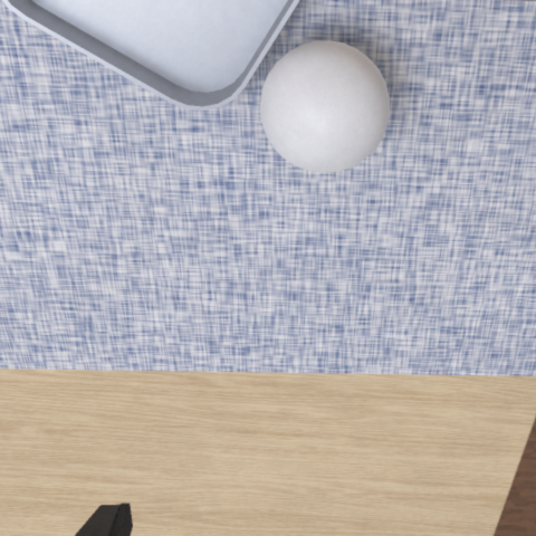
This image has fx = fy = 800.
Is the gripper pointing at the ball tightly enough, meaning within 3.1 centimetres? Yep
Give the along-axis distance from the fingertip plane to the ball. Write numbers in words. Twenty-eight centimetres
What is the separation between the fingertips and point column 305, row 156? Write numbers in words. Twenty-eight centimetres
